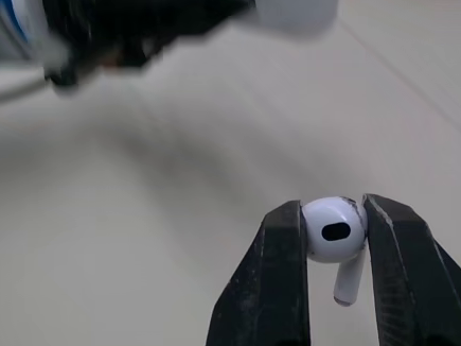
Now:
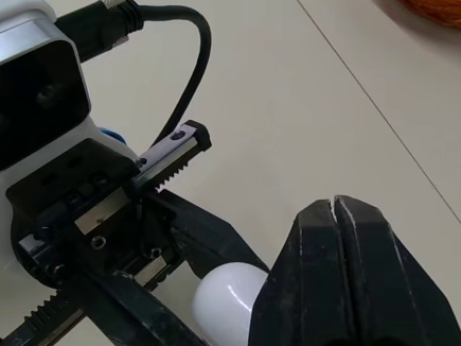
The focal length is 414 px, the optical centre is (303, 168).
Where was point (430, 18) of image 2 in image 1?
out of view
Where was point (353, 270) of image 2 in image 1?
on the gripper
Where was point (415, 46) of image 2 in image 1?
out of view
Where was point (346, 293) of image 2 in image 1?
on the gripper
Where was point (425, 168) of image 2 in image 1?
[377, 55]
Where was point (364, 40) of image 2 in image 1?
out of view
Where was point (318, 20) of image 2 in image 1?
out of view
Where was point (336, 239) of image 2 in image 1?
on the gripper
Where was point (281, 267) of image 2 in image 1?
on the gripper
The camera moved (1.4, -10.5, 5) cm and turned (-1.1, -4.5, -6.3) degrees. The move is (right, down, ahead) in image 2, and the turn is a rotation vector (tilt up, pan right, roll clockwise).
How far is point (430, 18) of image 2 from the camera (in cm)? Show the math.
Same point in image 1: out of view, so can't triangulate
Estimated depth ≈ 46.1 cm
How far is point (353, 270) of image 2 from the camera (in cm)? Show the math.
Same point in image 1: it moves with the camera, so can't triangulate
Estimated depth ≈ 6.9 cm
